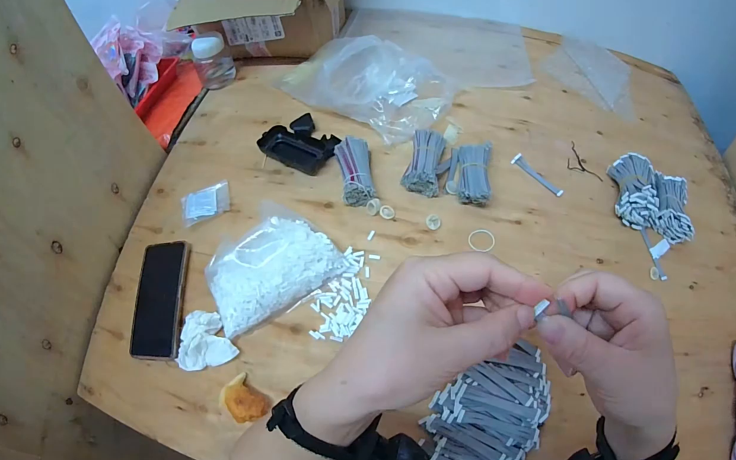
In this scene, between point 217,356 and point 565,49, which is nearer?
point 217,356

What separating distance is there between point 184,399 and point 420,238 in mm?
358

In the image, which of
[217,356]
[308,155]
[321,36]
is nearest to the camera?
[217,356]

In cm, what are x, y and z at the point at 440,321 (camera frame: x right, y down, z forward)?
(3.5, 4.5, 17.3)

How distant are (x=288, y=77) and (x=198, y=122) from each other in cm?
18.9

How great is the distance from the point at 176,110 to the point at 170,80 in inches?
4.20

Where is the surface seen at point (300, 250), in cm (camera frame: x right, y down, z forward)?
(-7.7, 2.3, 41.4)

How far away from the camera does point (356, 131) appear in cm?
54.8

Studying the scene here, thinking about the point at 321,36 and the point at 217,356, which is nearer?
the point at 217,356

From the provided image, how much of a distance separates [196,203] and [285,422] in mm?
384

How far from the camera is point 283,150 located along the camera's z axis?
530 millimetres

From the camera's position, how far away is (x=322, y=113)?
0.565m

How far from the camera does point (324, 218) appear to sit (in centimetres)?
47.3

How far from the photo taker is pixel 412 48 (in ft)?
2.206

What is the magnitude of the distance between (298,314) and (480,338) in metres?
0.288

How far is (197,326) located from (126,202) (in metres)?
0.270

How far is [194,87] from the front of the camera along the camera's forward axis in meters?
0.653

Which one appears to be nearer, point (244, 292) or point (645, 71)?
point (244, 292)

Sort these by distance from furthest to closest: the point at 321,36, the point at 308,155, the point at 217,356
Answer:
the point at 321,36
the point at 308,155
the point at 217,356

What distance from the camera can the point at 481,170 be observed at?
45.3cm

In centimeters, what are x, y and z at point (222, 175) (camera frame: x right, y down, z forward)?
(-22.5, -8.4, 52.8)

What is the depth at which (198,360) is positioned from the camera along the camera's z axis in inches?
14.97

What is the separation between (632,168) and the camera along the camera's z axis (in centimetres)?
43.1
